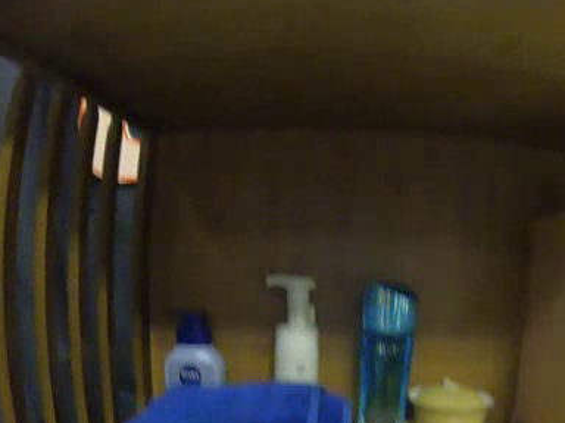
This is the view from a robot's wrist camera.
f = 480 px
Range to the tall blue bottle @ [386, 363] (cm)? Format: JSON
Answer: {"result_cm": 42.2}
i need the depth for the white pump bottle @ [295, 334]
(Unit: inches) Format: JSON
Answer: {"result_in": 17.9}
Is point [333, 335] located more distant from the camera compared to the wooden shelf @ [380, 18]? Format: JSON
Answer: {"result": true}
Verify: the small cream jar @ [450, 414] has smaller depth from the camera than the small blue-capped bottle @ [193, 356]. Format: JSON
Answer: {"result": true}
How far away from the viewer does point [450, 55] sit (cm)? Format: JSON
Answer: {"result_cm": 31.0}
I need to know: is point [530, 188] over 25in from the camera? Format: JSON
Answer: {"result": false}
